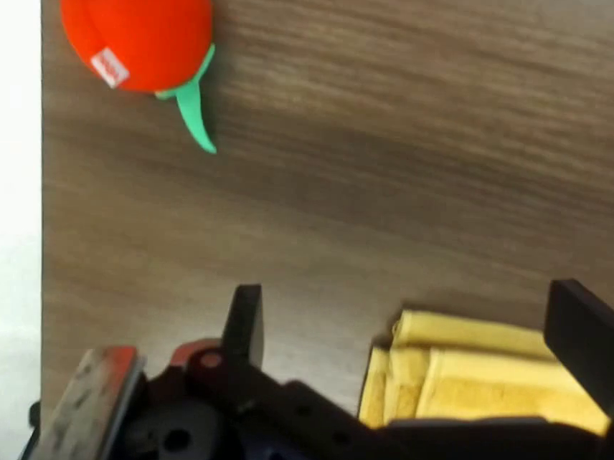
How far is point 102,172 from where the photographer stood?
25.1 cm

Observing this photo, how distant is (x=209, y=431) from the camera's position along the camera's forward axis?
0.102 m

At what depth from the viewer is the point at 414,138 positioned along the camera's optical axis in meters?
0.227

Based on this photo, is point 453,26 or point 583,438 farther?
point 453,26

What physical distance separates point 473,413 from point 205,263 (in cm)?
16.1

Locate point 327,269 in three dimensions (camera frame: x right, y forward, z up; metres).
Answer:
(0.010, 0.258, -0.019)

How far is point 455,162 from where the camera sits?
0.229 metres

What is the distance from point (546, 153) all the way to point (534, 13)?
0.057 meters

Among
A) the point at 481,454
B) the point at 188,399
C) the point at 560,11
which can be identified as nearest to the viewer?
the point at 481,454

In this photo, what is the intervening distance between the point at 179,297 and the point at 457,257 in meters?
0.142

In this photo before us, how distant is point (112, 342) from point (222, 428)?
0.209 metres

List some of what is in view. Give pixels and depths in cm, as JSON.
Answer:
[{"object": "towel", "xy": [488, 380], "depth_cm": 26.5}, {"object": "red toy", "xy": [141, 35], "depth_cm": 18.2}]

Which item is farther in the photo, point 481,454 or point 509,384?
point 509,384

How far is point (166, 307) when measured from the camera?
0.278m

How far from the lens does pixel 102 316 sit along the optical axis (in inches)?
11.18

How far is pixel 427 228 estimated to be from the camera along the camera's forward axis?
0.799ft

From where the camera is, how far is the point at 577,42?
0.669 feet

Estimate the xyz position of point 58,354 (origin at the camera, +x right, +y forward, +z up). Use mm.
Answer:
(-138, 297, -69)
